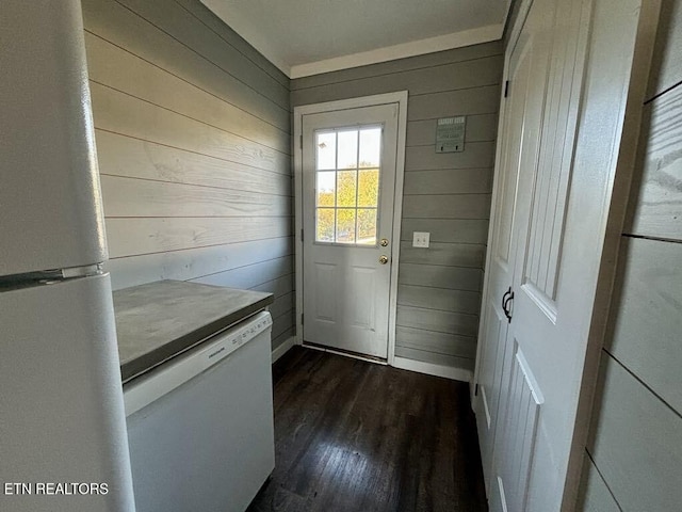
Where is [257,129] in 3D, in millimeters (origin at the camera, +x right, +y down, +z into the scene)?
(-609, -919, 1962)

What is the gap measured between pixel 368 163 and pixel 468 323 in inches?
57.3

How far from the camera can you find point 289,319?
99.5 inches

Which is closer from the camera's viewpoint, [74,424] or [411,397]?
[74,424]

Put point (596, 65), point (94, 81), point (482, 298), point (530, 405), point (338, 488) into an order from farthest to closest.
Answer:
point (482, 298)
point (338, 488)
point (94, 81)
point (530, 405)
point (596, 65)

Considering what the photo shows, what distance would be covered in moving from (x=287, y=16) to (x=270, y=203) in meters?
1.19

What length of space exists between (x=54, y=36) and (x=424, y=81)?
83.6 inches

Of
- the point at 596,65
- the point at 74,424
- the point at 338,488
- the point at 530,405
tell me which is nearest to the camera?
the point at 74,424

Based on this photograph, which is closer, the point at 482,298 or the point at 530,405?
the point at 530,405

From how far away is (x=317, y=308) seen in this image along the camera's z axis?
2.51 metres

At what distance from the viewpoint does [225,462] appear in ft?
3.17

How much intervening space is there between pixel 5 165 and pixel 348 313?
2.24 metres

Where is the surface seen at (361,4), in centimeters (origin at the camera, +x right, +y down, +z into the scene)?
(12, -147, 157)

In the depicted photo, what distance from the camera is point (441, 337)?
212cm

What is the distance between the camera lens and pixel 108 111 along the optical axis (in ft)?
3.63

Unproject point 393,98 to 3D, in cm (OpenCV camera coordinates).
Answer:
(39, -117, 201)

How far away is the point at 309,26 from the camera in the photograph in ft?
5.76

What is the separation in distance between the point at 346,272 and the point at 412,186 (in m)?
0.89

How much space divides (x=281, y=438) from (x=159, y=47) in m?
2.14

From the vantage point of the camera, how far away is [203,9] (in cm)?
149

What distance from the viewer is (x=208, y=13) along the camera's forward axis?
153 centimetres

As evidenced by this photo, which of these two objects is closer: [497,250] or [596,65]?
[596,65]

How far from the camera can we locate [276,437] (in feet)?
5.14
